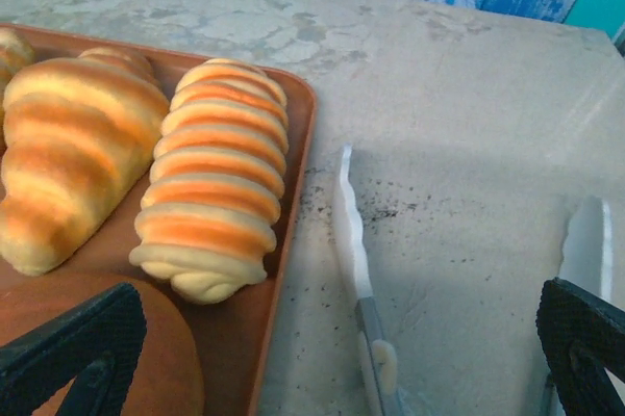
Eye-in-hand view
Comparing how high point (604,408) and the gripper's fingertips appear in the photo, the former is lower.
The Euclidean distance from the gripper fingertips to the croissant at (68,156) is 0.157 metres.
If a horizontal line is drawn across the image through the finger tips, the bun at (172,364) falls below it.
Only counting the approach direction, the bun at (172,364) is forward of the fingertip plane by 0.020 metres.
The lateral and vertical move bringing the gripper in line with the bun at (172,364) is 0.056 metres left and 0.051 metres down.
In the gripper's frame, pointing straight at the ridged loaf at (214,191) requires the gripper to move down.
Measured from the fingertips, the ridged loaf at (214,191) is 0.100 metres away.
